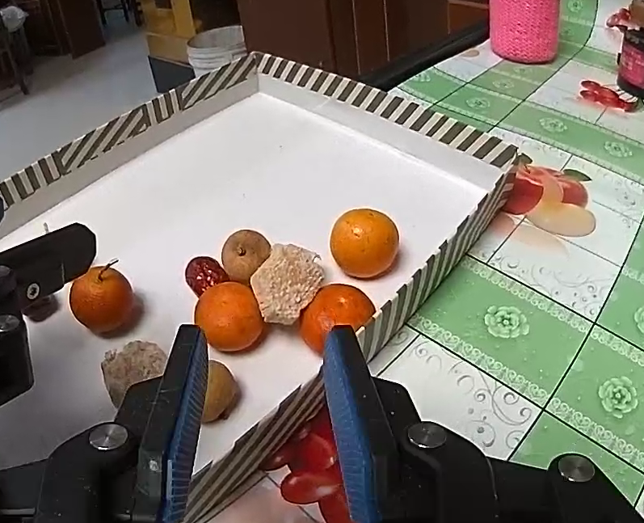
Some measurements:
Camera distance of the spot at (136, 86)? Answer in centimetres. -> 243.9
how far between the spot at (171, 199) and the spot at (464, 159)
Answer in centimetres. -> 18.4
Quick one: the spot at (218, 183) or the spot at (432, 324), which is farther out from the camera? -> spot at (218, 183)
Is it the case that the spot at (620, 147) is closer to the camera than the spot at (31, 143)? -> Yes
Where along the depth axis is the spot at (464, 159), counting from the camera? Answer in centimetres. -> 29.6
